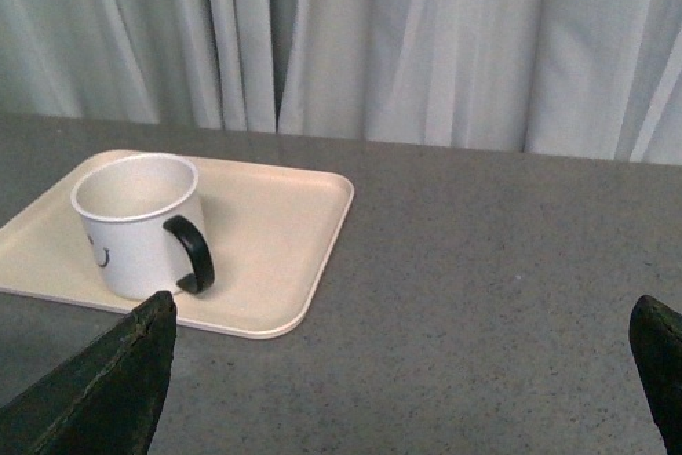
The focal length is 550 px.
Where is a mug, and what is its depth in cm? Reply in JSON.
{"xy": [160, 239], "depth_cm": 41.4}
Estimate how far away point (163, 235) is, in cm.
41.3
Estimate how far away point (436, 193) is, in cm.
57.6
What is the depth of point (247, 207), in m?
0.556
